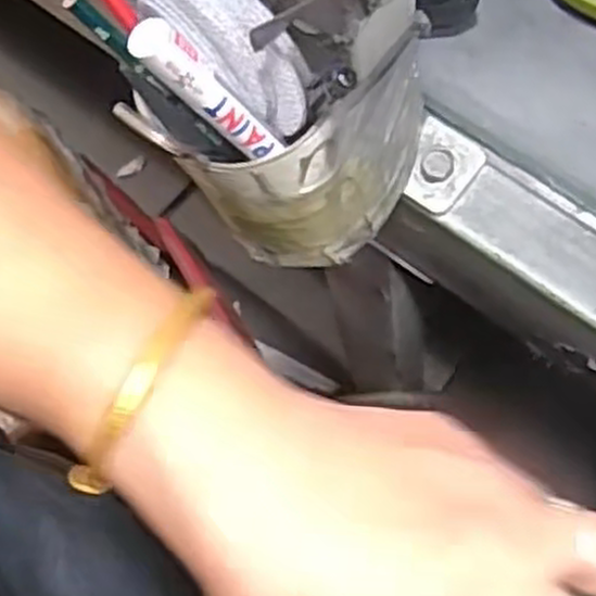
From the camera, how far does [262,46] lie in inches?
12.04

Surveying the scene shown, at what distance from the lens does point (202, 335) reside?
9.40 inches

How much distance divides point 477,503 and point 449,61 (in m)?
0.28

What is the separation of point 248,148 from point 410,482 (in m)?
0.16

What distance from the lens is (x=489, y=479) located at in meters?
0.23

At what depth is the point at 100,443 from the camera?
0.726ft

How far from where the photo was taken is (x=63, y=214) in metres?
0.25

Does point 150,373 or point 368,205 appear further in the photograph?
point 368,205

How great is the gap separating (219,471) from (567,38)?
318mm

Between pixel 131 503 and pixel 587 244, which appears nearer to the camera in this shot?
pixel 131 503

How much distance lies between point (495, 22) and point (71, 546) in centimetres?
33.3

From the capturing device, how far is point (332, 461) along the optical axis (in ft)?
0.74

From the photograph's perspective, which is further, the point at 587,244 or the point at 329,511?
the point at 587,244

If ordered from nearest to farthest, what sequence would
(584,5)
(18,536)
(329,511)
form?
1. (329,511)
2. (18,536)
3. (584,5)

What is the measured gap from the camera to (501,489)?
22.8 centimetres

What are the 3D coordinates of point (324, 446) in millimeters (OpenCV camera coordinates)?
(7, 38, 229)

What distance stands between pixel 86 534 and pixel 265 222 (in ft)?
0.61

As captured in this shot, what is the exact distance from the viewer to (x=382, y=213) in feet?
1.34

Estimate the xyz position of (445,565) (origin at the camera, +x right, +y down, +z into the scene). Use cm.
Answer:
(3.5, 6.3, 21.0)

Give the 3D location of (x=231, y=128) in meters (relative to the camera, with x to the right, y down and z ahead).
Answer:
(-0.024, -0.063, 0.324)

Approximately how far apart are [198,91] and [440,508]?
164mm

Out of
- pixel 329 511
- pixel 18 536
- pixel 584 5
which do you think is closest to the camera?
pixel 329 511

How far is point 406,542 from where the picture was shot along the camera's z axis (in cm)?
21.2
